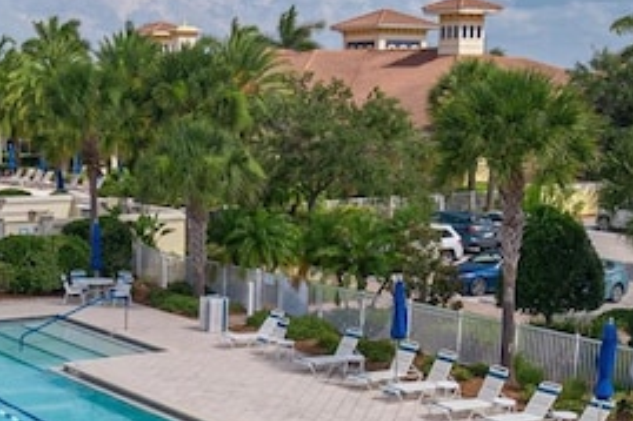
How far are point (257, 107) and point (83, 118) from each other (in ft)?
14.9

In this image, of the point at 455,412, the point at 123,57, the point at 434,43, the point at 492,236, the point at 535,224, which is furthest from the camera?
the point at 434,43

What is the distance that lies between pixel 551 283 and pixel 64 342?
1019cm

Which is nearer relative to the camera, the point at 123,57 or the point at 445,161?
the point at 445,161

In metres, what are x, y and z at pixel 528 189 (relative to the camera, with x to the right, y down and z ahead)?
(4.09, -0.39, 24.23)

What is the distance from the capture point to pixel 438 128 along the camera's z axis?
69.2ft

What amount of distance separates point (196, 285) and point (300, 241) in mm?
3077

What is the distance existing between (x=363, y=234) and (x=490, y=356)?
15.1 feet

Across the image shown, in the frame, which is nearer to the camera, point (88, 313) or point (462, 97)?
point (462, 97)

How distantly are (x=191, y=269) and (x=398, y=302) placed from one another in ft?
28.7

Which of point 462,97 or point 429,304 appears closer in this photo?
point 462,97

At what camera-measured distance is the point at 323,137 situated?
104 feet

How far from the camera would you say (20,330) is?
1059 inches

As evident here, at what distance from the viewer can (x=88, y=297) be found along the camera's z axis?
96.7 feet

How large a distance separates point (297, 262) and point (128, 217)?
760 centimetres

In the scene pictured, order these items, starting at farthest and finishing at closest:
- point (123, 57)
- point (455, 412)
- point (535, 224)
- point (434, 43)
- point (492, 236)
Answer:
point (434, 43), point (492, 236), point (123, 57), point (535, 224), point (455, 412)

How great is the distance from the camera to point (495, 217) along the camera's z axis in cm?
4018

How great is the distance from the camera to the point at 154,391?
20.7 m

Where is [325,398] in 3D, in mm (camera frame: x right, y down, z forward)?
(161, 3184, 20596)

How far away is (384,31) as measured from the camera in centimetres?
7306

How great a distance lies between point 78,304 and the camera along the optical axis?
95.5ft

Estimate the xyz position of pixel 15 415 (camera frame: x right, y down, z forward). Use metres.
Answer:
(-5.02, 3.41, 19.94)

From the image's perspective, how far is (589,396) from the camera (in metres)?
19.9
